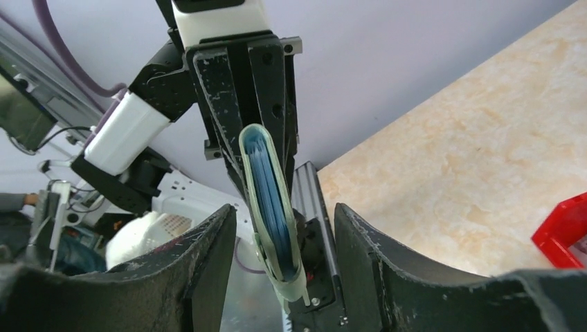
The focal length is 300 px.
Prompt: How far away from the viewer does pixel (13, 175) sit?
(1) 1842 mm (2) 2987 mm
Response: 2

Prompt: How much distance lies between pixel (442, 216) and pixel (413, 189), point to point?
(1) 53 mm (2) 213 mm (3) 84 mm (4) 134 mm
Response: 3

Prompt: Now determine: pixel (484, 199) or pixel (274, 113), which is farther from the camera?
(1) pixel (484, 199) (2) pixel (274, 113)
Response: 1

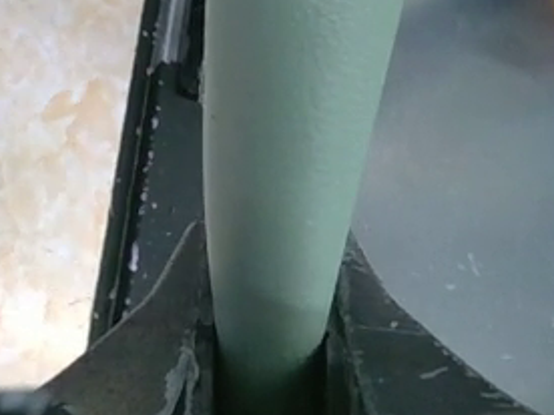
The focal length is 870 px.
Prompt: How far away from the viewer does pixel (113, 21) sit?
(1) 263 mm (2) 570 mm
Response: 2

Prompt: How much distance lies between pixel (506, 241) and pixel (97, 403), point to point?
(1) 5122 mm (2) 1323 mm (3) 673 mm (4) 2603 mm
Response: 3

Prompt: Now determine: pixel (552, 201) or pixel (418, 333), which is farther from the camera?
(1) pixel (418, 333) (2) pixel (552, 201)
Response: 2

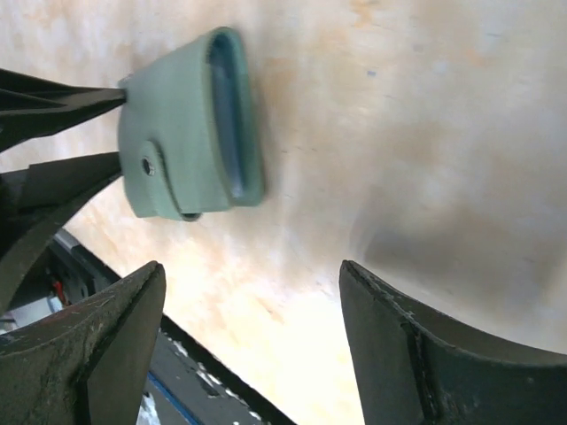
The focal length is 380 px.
Prompt: How far away from the viewer does pixel (306, 61) sit?
(1) 143 mm (2) 97 mm
Response: 1

Prompt: How much distance lies between pixel (306, 61) and pixel (316, 63), point to point?
Response: 5 mm

Prompt: Now determine: pixel (431, 174) or pixel (307, 397), which is farther from the camera?
(1) pixel (307, 397) (2) pixel (431, 174)
Response: 1

